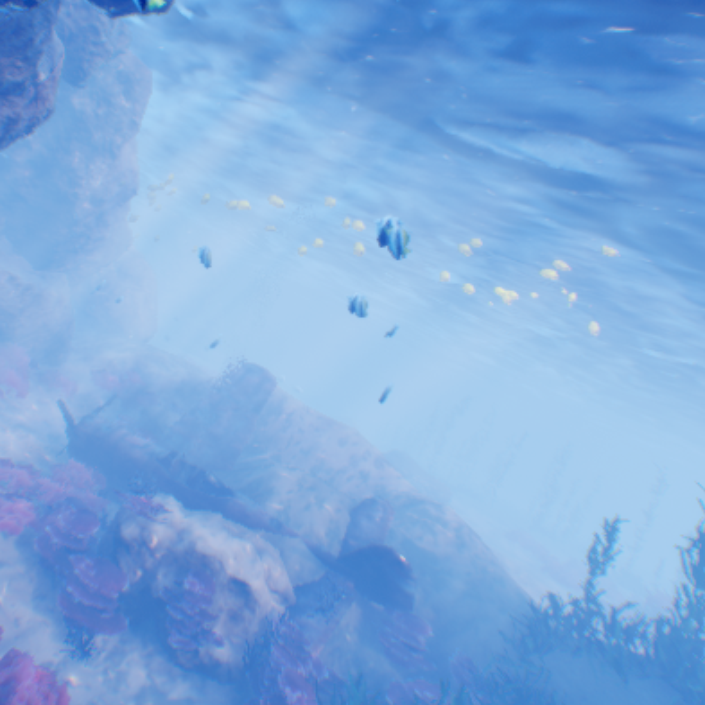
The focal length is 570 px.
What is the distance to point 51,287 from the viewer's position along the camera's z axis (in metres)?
21.5

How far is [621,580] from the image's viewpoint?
44194 millimetres

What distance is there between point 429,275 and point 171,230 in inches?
1400

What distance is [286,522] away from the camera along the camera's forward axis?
15.2 meters

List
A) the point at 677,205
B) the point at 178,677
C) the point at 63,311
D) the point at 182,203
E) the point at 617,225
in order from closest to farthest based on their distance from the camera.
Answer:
the point at 178,677 < the point at 677,205 < the point at 617,225 < the point at 63,311 < the point at 182,203

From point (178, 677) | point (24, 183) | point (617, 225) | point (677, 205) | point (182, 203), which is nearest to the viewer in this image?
point (178, 677)

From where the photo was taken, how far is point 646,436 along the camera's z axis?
70091 millimetres

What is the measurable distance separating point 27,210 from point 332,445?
15324 mm

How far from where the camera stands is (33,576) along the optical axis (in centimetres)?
1179

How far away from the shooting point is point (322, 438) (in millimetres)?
21810

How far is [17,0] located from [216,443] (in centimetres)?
1426

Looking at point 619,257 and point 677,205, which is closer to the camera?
point 677,205

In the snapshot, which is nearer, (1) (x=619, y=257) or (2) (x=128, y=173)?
(1) (x=619, y=257)

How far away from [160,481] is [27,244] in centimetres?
1357

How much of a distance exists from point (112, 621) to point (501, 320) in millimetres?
33163

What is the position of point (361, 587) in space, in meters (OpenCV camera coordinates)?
(0.08, 5.49, 14.86)

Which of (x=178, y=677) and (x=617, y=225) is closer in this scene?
(x=178, y=677)

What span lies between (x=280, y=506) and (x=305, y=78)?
40.5 feet

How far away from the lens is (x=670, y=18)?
9510 millimetres

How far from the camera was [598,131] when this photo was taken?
13597 millimetres

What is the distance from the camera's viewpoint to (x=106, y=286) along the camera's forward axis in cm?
3117

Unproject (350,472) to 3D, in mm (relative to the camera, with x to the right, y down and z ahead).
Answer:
(-218, 3987, 20782)

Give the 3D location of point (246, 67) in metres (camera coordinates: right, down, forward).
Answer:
(-3.46, -9.30, 17.28)
